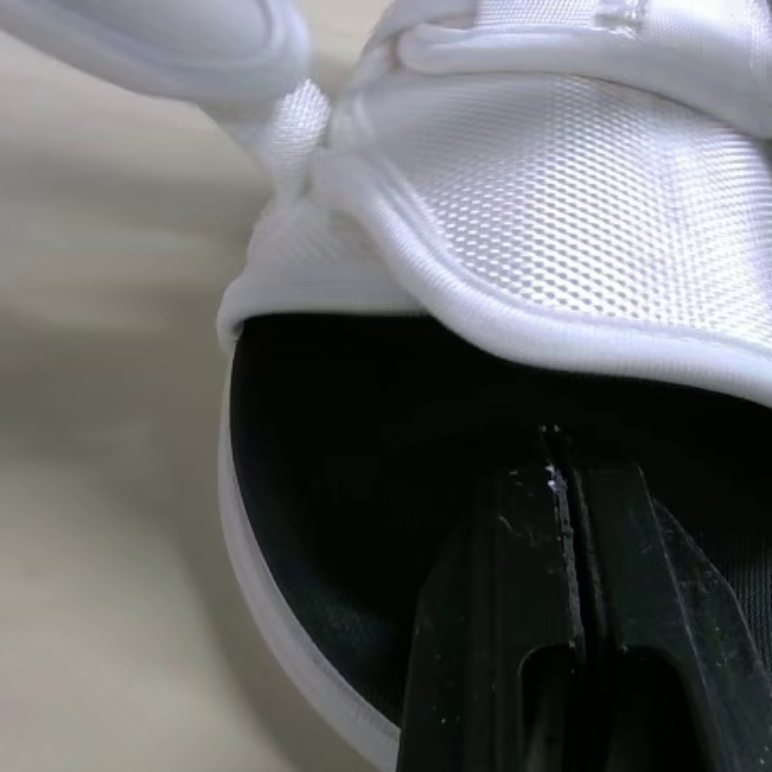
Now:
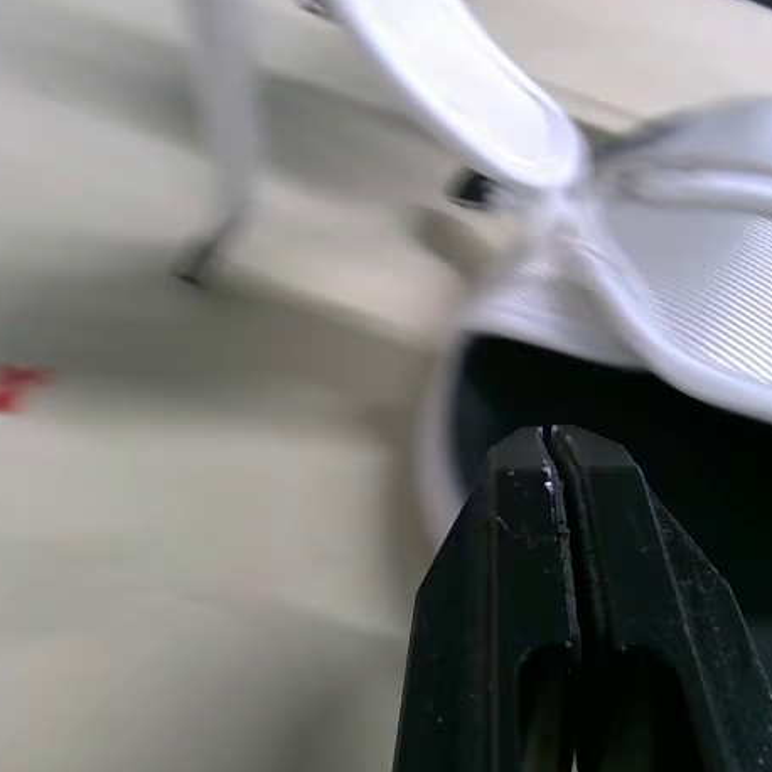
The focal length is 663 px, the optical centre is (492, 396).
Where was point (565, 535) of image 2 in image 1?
on the gripper
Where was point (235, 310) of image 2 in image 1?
out of view
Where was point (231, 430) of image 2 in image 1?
out of view
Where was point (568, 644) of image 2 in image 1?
on the gripper
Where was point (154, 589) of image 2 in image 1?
out of view
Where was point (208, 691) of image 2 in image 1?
out of view
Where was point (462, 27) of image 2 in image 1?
out of view
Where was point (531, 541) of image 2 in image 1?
on the gripper
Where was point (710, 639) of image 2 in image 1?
on the gripper
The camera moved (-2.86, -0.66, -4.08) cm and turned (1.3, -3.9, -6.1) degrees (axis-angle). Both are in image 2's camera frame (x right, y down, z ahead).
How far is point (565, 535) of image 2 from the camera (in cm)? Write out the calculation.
In image 1: it moves with the camera, so can't triangulate
Depth ≈ 6.6 cm
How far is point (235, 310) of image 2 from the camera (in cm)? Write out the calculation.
In image 1: out of view, so can't triangulate
Depth ≈ 16.2 cm
